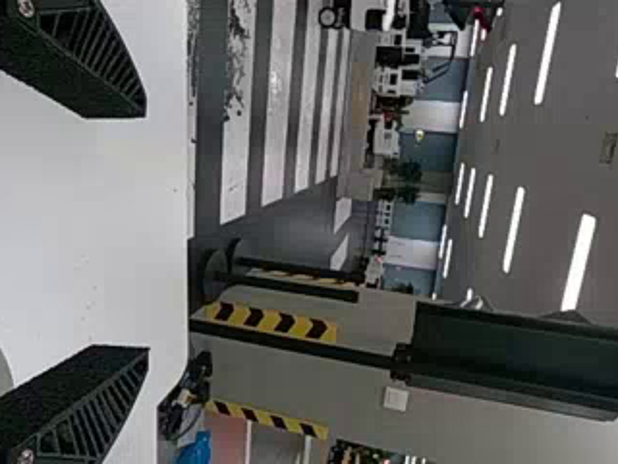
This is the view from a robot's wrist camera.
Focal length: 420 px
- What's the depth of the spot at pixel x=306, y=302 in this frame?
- 2.68 metres
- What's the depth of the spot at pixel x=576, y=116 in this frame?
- 4.29 metres
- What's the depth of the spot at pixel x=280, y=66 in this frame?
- 3.24 metres
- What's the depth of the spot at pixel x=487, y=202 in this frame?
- 8.05 metres
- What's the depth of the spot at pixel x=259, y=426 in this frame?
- 4.06 metres
